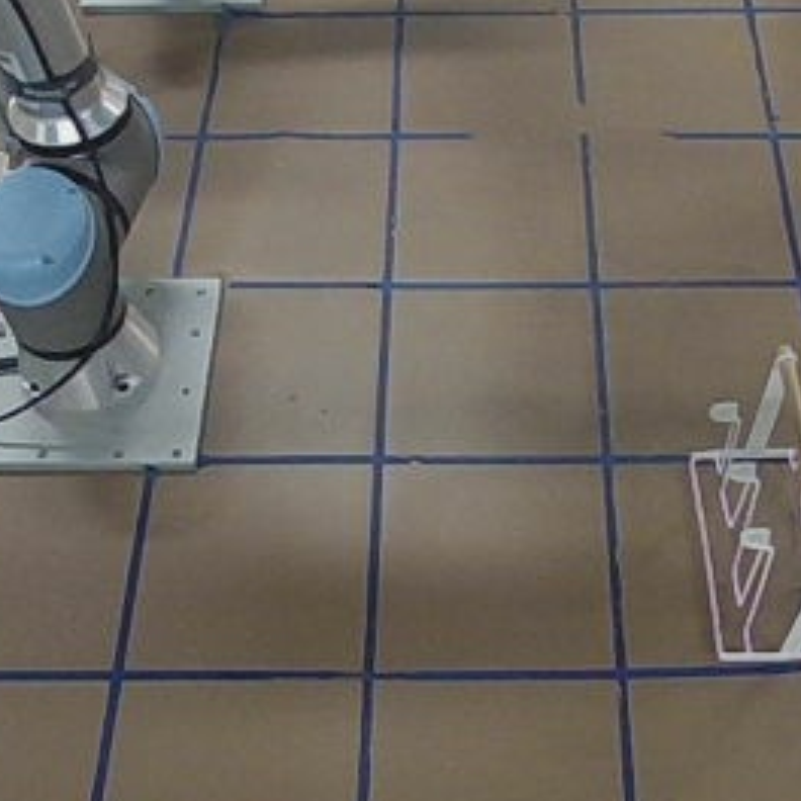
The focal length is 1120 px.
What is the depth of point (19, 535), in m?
1.138
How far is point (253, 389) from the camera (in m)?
1.227
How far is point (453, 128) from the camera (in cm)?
142.7
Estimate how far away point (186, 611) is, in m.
1.095
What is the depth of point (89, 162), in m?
1.078
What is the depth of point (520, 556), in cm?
112.3
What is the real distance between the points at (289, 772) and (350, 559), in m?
0.219
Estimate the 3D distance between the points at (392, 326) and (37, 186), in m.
0.396
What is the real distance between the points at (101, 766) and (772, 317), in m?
0.850
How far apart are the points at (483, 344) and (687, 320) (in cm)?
23.2
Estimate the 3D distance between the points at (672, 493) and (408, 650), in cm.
31.8
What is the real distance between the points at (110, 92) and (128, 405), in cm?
31.3
